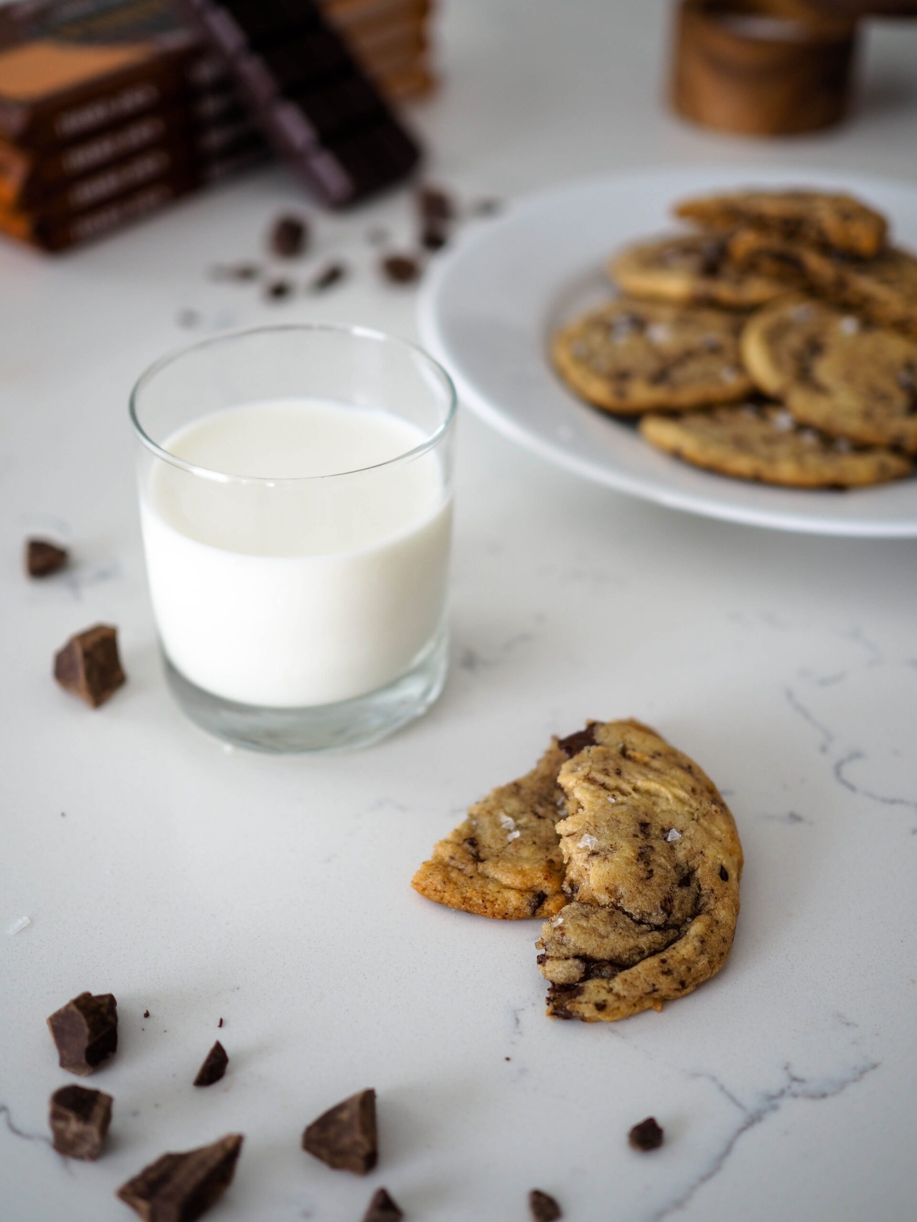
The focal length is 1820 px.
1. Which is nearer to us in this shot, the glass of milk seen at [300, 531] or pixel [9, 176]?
The glass of milk seen at [300, 531].
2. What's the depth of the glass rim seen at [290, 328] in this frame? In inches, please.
18.9in.
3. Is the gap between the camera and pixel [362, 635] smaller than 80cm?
Yes.
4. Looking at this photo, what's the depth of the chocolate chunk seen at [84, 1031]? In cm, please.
39.5cm.
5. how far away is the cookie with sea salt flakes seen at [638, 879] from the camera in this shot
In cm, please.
42.0cm.
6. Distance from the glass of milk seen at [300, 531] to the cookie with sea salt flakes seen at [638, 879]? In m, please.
0.114m.
